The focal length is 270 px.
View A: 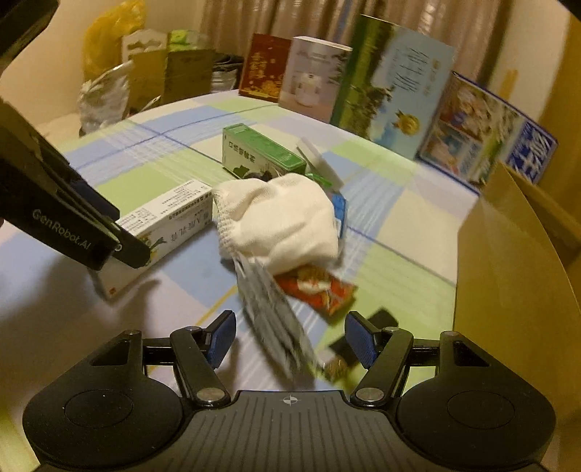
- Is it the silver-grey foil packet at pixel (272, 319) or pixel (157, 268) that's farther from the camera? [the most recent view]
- pixel (157, 268)
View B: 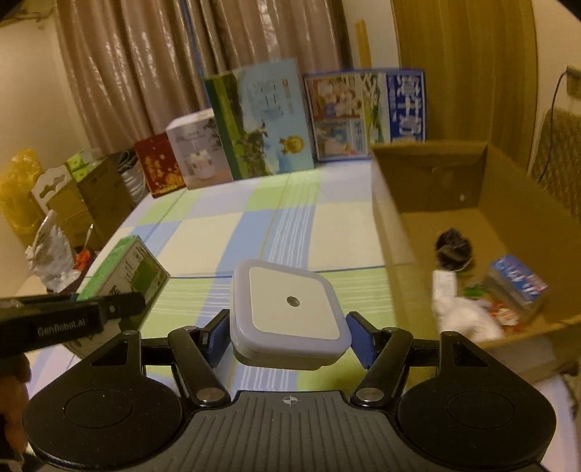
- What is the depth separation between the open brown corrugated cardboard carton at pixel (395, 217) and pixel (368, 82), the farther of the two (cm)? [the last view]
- approx. 26.1 centimetres
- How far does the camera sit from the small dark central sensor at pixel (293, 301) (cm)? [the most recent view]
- approx. 13.2 centimetres
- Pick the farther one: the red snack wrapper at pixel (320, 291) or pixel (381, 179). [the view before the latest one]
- pixel (381, 179)
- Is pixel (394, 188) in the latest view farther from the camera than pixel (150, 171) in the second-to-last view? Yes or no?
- yes
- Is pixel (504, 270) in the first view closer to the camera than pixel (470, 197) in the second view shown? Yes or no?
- yes
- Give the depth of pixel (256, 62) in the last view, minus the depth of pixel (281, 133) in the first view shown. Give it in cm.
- 74.4 centimetres
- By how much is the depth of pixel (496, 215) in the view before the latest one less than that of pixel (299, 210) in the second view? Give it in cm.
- 28.5 centimetres
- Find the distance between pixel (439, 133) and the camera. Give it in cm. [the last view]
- approx. 63.1 centimetres
